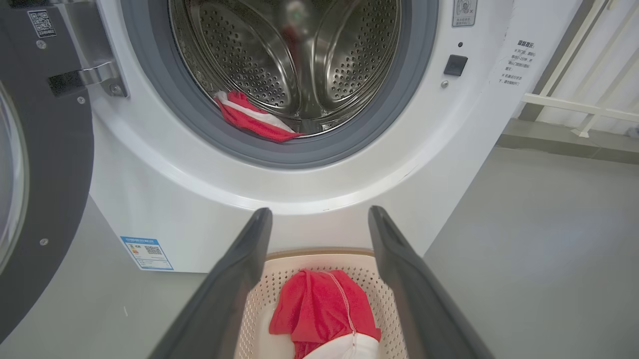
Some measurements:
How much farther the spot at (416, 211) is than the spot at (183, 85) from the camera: 111mm.
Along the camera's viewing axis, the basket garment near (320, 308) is 409mm out.
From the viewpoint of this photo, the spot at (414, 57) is 288mm away.
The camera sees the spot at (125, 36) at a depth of 260mm.
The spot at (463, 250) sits 724mm from the camera.
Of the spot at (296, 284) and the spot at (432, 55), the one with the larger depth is the spot at (296, 284).
